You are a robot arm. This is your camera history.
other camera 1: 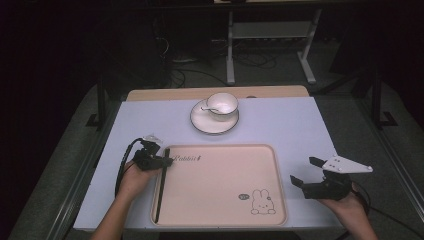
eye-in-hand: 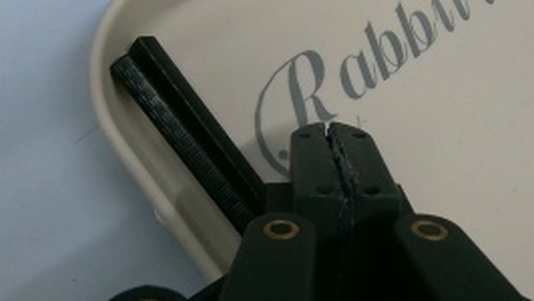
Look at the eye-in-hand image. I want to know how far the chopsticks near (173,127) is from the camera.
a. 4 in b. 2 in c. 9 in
a

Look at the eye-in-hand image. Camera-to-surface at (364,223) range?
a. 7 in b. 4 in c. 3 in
c

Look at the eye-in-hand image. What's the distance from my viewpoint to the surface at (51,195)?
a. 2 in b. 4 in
b

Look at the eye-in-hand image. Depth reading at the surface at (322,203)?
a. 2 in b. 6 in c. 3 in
c

